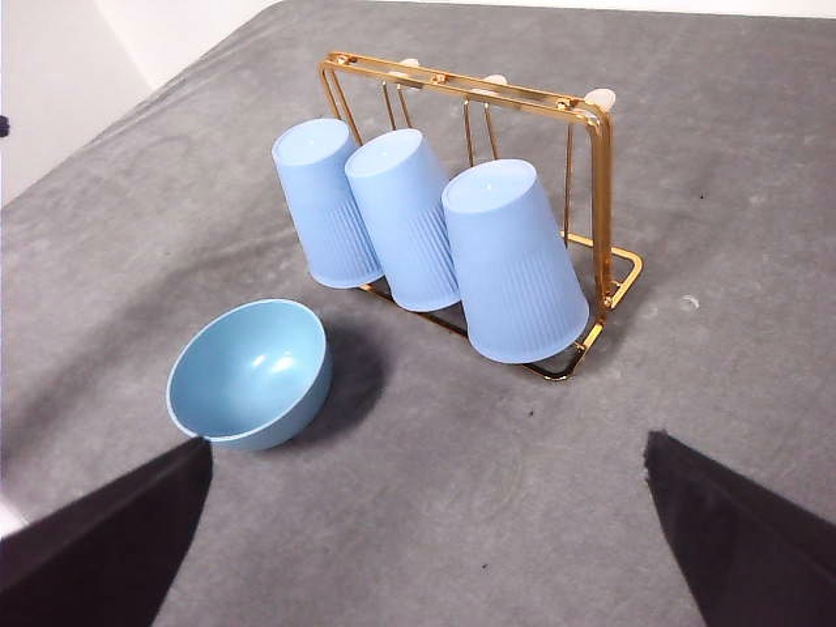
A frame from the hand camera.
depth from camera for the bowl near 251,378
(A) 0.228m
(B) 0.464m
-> B
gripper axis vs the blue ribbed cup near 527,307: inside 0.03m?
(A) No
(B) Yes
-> A
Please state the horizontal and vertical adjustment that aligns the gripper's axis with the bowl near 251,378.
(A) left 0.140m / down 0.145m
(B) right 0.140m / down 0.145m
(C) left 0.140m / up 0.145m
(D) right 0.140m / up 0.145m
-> A
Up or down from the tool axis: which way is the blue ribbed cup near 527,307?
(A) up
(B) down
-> B
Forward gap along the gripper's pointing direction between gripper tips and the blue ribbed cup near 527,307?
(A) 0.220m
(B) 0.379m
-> A
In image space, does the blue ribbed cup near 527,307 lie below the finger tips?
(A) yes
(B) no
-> B
